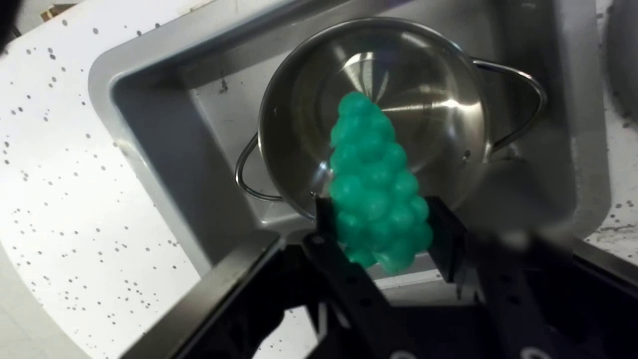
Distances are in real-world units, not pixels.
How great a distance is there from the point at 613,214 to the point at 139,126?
27.7cm

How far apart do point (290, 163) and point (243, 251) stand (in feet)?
0.442

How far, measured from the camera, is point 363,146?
149 millimetres

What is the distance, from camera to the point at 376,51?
22.4 cm

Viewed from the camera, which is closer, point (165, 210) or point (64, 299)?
point (165, 210)

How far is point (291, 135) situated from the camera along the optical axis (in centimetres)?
24.7

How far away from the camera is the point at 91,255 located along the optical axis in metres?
0.280

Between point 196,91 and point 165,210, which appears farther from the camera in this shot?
point 196,91

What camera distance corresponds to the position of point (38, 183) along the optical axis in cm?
25.5

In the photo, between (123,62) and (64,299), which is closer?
(123,62)

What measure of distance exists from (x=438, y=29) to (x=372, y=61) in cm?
4.2

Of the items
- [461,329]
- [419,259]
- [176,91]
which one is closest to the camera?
[461,329]

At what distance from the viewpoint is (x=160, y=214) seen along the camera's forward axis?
25.0 cm

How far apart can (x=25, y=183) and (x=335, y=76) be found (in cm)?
22.9

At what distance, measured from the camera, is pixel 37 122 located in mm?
231

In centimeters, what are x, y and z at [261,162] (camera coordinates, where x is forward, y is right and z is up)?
(27.2, -4.2, 1.3)

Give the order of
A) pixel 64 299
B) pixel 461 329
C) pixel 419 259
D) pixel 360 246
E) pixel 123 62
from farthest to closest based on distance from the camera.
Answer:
pixel 64 299 → pixel 419 259 → pixel 123 62 → pixel 360 246 → pixel 461 329

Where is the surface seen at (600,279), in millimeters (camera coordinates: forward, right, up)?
(102, 78, -28)

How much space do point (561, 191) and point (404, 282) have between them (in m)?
0.106

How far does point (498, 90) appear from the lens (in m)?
0.212

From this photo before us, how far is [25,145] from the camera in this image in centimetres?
24.1

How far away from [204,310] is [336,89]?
18.8 cm

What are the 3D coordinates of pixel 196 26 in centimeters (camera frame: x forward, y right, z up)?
(18.5, -6.2, 7.8)
